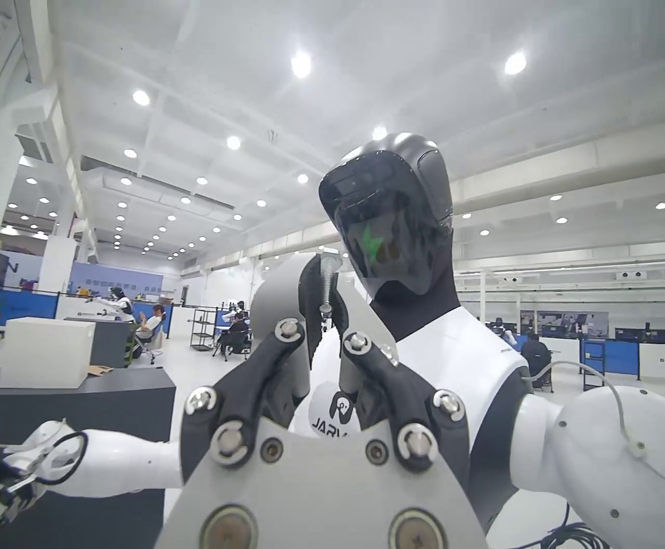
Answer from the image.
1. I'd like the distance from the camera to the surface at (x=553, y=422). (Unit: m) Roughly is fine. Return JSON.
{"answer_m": 0.2}
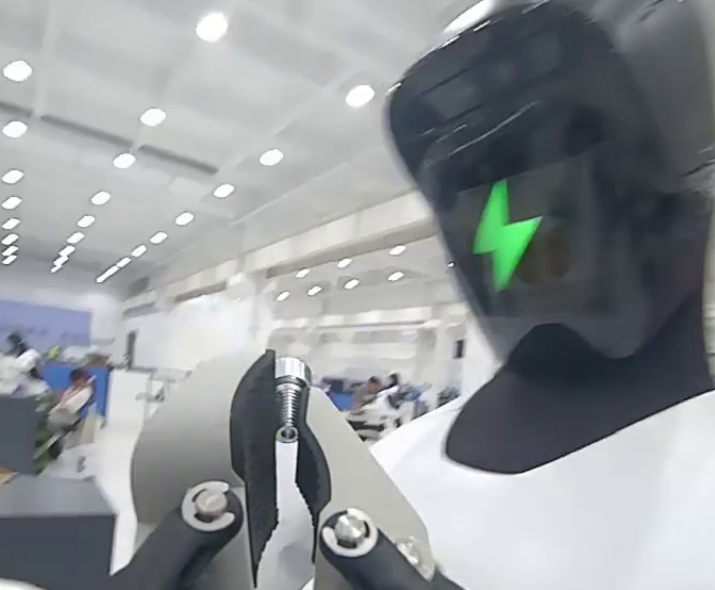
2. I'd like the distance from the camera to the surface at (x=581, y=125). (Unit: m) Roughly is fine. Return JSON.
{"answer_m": 0.3}
